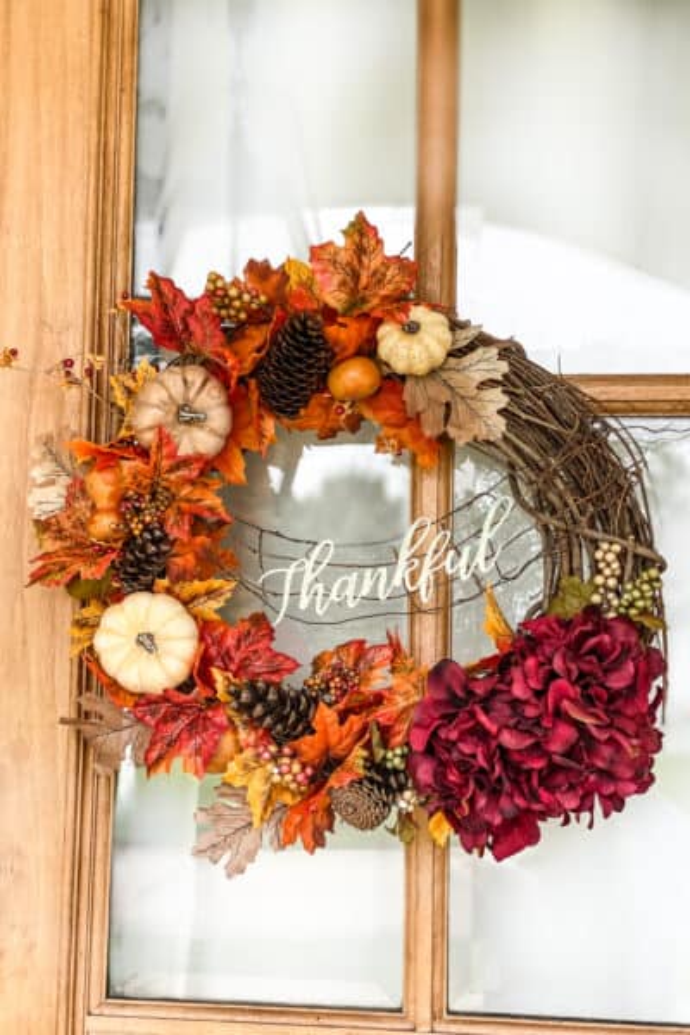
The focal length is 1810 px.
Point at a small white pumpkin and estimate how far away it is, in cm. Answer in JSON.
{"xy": [147, 642], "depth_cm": 152.9}
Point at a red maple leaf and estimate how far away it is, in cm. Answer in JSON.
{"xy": [185, 325], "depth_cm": 157.5}
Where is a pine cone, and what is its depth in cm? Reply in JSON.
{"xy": [295, 364], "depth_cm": 154.2}
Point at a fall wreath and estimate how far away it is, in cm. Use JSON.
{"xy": [351, 690], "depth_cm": 157.1}
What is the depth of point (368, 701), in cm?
157.6
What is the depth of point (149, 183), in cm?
169.7
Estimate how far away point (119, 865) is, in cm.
166.1
